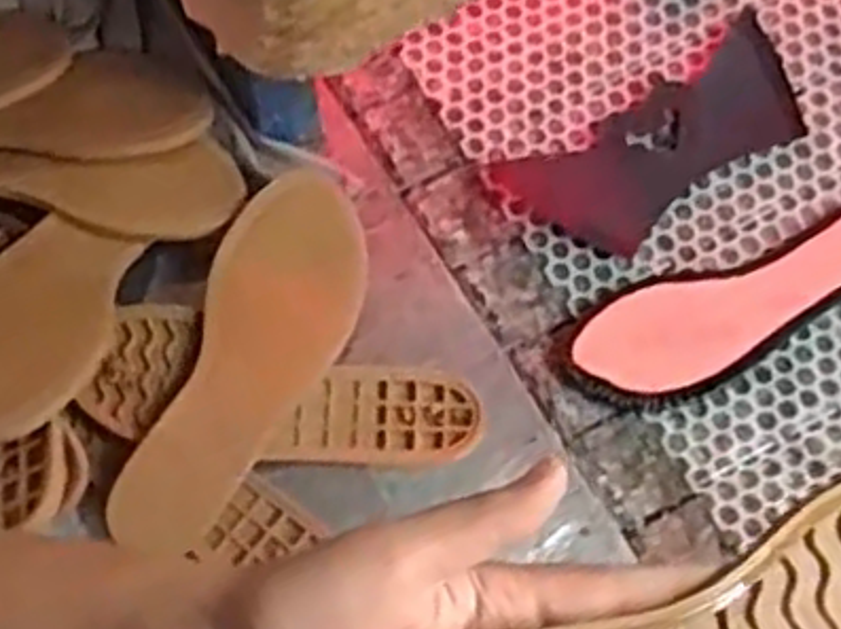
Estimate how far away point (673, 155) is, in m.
0.775
